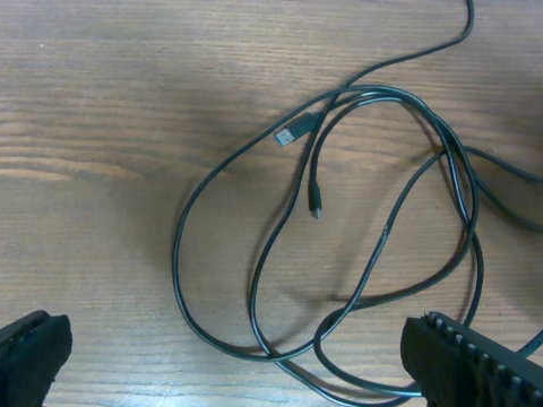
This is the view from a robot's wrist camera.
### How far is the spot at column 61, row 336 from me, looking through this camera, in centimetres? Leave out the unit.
8.5

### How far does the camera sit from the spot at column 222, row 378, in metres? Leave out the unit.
0.268

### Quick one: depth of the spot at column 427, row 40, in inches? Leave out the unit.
15.4

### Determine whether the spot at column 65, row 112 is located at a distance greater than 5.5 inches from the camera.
Yes

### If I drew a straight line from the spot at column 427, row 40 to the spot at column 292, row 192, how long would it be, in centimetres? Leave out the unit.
22.6

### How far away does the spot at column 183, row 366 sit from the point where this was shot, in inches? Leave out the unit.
10.5

